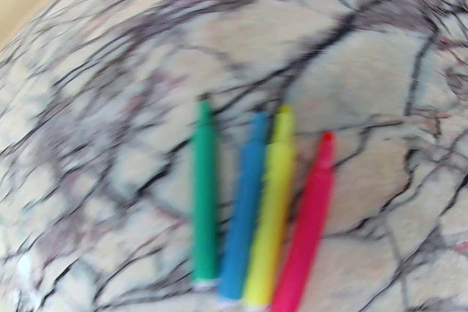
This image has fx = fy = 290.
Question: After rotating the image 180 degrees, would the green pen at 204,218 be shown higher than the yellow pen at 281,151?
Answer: yes

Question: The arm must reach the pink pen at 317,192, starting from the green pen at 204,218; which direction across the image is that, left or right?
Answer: right

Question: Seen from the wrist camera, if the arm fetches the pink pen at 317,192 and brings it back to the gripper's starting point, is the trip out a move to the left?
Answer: no

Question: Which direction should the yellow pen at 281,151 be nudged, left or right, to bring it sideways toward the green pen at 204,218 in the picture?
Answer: left

